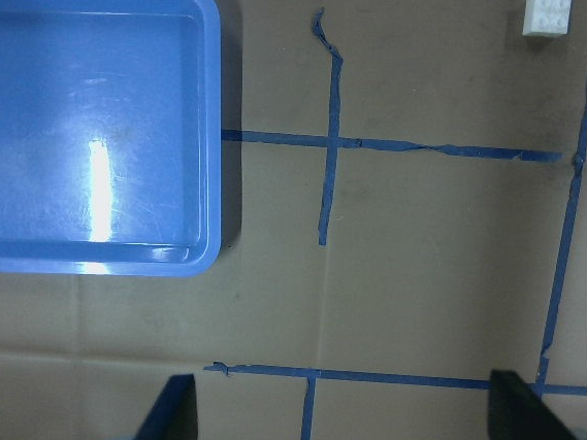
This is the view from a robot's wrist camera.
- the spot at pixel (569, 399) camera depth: 20 inches
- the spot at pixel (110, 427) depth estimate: 21 inches
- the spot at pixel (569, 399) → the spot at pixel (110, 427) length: 19 inches
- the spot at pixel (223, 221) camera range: 19 inches
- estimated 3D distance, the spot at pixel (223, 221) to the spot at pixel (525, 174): 12 inches
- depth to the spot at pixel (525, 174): 18 inches
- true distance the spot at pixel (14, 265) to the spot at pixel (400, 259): 15 inches
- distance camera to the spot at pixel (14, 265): 18 inches
